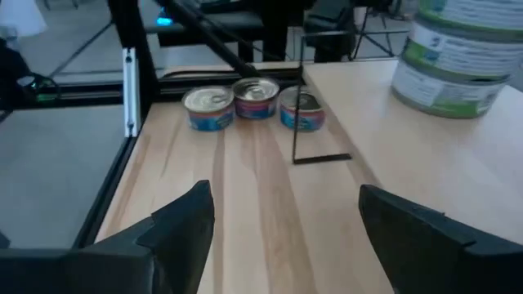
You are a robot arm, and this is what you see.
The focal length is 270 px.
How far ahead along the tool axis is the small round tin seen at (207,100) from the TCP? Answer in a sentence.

In the gripper's forward direction, the gap from the tips to the small round tin seen at (207,100) measures 35.5 cm.

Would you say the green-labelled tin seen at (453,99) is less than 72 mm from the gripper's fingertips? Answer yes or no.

No.

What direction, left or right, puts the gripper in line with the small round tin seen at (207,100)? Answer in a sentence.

The lateral correction needed for the small round tin seen at (207,100) is to the left.

